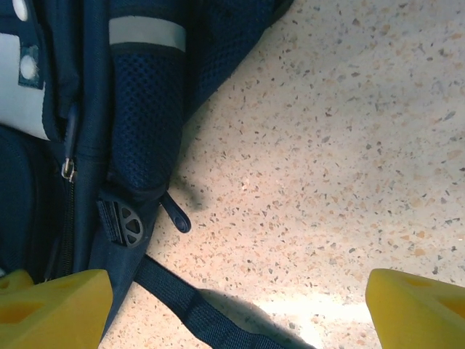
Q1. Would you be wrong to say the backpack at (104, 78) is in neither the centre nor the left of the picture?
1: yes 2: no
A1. 1

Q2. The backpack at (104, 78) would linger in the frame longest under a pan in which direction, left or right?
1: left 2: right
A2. 1

